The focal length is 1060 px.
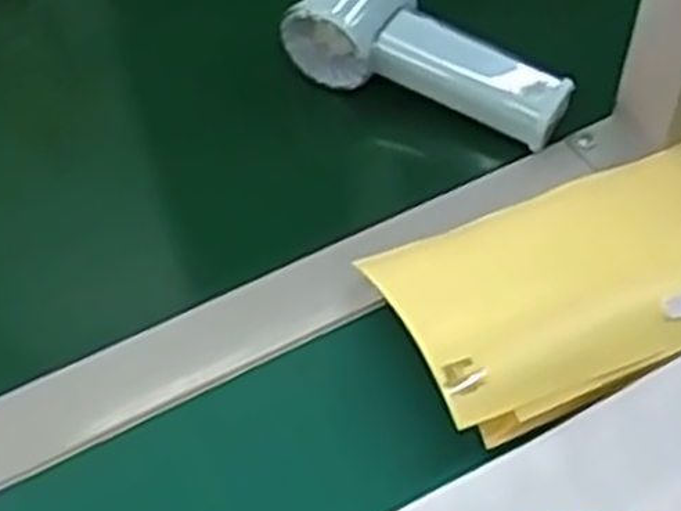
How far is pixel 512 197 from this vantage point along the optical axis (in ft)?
1.828

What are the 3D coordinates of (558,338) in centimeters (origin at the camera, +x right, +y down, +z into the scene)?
(9.1, 3.4, 44.8)

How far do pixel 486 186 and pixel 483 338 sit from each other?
0.140m

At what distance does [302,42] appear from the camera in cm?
56.6

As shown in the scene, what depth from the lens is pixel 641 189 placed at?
1.616 feet

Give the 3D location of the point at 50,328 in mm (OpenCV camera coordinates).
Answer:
(-372, 91, 1396)

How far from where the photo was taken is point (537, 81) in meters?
0.532

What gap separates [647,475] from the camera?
1.438ft

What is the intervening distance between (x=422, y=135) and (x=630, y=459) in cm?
21.8

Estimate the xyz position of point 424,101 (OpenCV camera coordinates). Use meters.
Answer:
(0.045, -0.082, 0.560)

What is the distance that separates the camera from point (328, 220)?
1.261 m

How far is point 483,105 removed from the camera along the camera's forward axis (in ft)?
1.773

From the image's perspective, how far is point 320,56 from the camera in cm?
56.5

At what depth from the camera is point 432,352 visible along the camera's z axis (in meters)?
0.436
